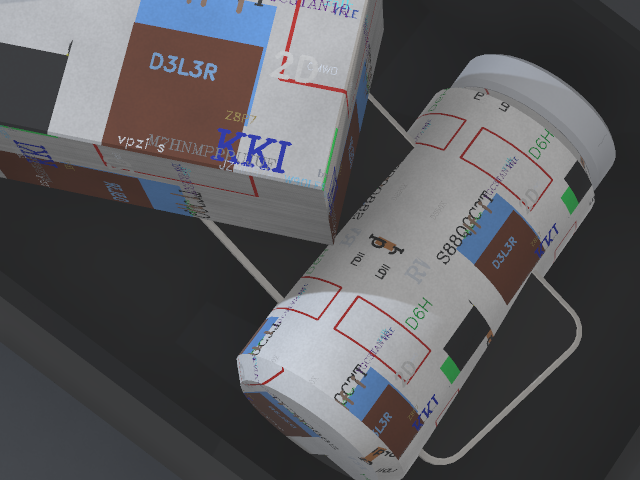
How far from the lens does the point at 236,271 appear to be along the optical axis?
60.6 centimetres

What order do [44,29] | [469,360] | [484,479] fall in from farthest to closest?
[484,479] → [469,360] → [44,29]

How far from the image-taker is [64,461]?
22.96 inches

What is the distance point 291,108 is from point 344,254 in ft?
0.230

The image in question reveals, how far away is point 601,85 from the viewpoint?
2.000 ft

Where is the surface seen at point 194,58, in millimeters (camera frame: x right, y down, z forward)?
(-37, -54, 511)

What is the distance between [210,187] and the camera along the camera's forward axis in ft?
1.718

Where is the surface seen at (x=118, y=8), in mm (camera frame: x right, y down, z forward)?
(-60, -69, 516)

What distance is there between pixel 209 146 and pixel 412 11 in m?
0.164

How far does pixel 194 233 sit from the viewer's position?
607mm

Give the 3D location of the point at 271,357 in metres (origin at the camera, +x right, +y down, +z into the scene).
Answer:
(-0.015, 0.037, 0.544)

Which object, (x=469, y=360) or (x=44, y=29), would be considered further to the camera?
(x=469, y=360)

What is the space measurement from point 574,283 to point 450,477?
8.6 centimetres

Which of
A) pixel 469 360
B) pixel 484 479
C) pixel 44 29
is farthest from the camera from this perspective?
pixel 484 479

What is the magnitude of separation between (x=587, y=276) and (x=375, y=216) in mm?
106

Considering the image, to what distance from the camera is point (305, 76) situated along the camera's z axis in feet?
1.664

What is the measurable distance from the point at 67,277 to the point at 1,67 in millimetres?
104

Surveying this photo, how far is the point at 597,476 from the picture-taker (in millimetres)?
613

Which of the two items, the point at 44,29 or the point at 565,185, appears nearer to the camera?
the point at 44,29

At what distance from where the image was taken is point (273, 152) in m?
0.502

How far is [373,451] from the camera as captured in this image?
542 millimetres

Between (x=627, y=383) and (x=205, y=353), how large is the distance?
0.153m

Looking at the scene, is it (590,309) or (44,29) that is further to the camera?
(590,309)
